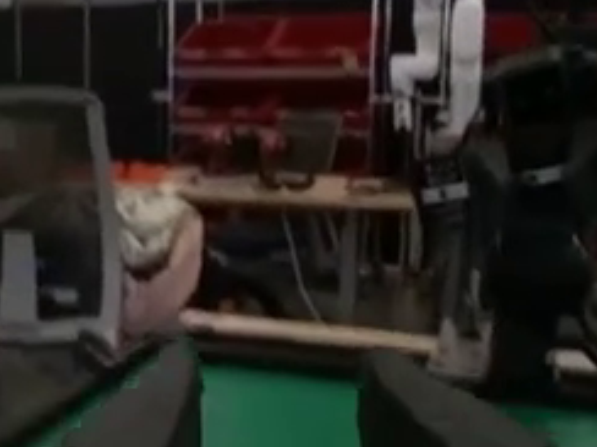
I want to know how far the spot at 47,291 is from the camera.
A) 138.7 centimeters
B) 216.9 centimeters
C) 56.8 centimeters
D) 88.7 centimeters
B
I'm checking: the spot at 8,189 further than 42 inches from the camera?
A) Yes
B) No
A
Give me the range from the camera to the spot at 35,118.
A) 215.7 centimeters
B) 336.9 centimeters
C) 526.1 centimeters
A
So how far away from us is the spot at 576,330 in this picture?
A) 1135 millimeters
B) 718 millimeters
B
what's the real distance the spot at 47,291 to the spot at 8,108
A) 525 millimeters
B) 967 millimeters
A
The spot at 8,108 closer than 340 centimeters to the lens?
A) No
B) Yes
B
